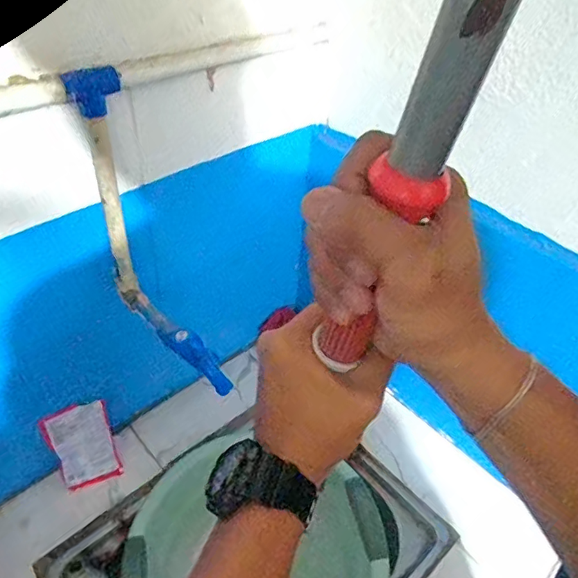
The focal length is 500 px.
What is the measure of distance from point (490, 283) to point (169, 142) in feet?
1.462

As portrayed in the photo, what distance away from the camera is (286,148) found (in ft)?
2.534

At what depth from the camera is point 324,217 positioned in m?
0.236

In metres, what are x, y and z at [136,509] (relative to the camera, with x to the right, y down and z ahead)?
(-0.223, 0.322, 0.715)

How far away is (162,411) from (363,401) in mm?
626

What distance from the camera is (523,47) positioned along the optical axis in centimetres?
51.6

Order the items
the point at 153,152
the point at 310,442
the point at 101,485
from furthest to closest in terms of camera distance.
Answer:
the point at 101,485, the point at 153,152, the point at 310,442

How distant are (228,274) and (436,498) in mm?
485

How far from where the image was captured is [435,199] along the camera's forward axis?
224 mm

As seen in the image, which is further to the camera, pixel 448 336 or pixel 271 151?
pixel 271 151

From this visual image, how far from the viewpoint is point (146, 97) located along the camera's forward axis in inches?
21.59

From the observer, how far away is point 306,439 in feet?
1.003

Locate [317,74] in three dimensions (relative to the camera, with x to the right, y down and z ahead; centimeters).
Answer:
(4.2, -31.4, 73.9)

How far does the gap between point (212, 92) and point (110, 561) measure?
62.1cm

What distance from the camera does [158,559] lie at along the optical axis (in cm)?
67.5

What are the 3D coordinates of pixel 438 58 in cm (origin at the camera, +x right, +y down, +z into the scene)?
(5.3, -8.3, 18.2)

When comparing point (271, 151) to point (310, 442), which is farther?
point (271, 151)

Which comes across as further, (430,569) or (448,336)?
(430,569)

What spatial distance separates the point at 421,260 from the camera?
0.721 ft

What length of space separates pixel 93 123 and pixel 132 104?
0.056m

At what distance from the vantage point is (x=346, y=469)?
29.01 inches

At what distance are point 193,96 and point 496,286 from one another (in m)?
0.447

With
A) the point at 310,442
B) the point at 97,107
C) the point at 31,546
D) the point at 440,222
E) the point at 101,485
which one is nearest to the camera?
the point at 440,222
